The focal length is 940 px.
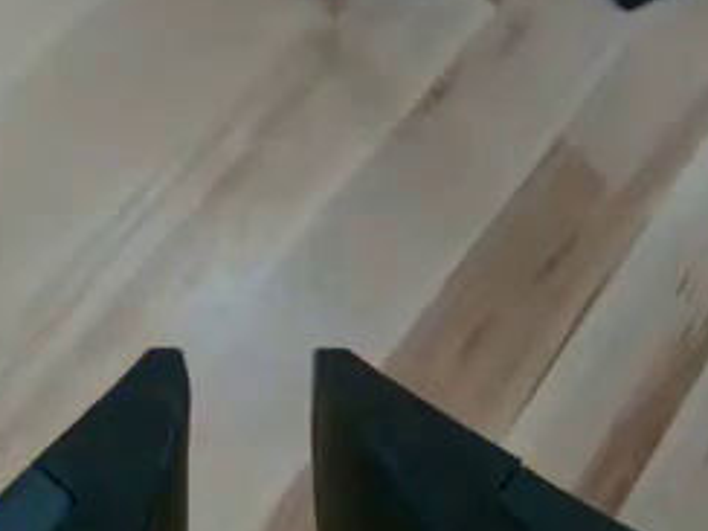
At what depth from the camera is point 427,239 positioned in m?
0.304

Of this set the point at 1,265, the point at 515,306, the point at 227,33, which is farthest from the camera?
the point at 515,306

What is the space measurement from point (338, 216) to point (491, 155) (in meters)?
0.062

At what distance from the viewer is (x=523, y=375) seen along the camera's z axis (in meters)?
0.309

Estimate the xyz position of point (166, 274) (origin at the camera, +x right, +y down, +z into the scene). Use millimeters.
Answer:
(-53, 3, 261)

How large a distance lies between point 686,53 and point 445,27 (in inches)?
4.02

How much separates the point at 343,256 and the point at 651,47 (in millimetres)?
155

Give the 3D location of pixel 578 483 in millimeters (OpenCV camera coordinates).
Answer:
(67, 67, 310)

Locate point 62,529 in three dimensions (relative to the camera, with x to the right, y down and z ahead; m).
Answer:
(-0.020, 0.018, 0.062)

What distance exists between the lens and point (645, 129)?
0.356 m

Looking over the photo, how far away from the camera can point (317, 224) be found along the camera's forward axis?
0.287 metres

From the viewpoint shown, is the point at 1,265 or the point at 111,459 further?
the point at 1,265

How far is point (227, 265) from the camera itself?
0.888ft

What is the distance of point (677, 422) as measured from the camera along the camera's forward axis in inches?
13.12

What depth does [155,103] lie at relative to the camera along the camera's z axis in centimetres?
27.0

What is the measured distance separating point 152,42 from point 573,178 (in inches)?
5.92

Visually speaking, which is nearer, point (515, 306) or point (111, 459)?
point (111, 459)

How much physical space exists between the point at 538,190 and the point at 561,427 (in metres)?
0.077

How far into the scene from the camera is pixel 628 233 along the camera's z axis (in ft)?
1.121

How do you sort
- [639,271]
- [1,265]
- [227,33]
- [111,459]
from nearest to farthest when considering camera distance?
[111,459] → [1,265] → [227,33] → [639,271]

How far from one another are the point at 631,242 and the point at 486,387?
0.260ft

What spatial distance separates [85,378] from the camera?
245 millimetres
